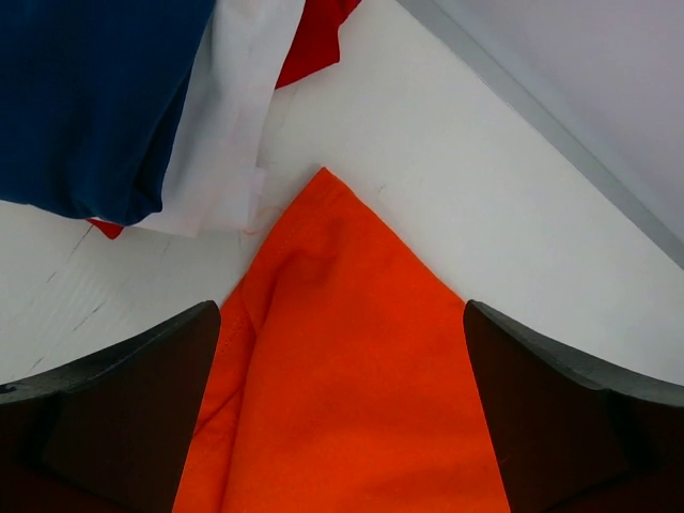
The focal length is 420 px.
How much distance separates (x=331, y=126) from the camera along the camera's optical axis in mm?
264

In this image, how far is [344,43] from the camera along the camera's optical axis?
268 mm

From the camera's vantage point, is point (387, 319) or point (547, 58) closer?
point (387, 319)

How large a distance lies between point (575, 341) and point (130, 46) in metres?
0.329

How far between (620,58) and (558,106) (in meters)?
0.056

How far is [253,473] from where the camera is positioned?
0.241 metres

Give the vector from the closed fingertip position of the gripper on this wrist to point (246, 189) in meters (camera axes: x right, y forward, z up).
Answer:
(-0.051, 0.076, 0.057)

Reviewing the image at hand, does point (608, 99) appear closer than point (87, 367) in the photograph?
No

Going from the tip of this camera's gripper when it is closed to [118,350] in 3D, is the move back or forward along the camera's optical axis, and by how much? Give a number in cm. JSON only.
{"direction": "back", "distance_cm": 5.2}

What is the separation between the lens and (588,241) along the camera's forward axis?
12.51 inches

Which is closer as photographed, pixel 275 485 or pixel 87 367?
pixel 87 367

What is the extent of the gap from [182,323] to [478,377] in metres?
0.094

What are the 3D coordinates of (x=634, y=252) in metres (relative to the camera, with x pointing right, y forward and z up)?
(0.230, 0.330, 0.008)

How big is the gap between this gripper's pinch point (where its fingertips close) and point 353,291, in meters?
0.109

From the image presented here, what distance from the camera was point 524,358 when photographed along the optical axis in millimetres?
101

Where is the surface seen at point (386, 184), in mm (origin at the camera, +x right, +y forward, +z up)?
(27, 273, 51)

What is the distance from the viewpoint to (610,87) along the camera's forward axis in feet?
0.938

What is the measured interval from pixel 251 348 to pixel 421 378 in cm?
11.0

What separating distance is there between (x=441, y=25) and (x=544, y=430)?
29.3 centimetres

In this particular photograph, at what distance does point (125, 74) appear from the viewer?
0.509 feet

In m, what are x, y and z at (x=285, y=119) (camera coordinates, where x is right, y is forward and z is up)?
(-0.036, 0.256, 0.088)

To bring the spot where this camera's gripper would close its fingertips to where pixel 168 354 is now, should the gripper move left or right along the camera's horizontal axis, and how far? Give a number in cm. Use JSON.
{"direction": "left", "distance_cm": 4.4}

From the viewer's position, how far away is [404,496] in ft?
0.884

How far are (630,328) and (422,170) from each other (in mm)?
212

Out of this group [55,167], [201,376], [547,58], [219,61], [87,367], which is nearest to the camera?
[87,367]

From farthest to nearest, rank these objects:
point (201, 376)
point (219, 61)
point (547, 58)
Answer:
point (547, 58)
point (219, 61)
point (201, 376)

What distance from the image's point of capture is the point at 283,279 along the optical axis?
25.0cm
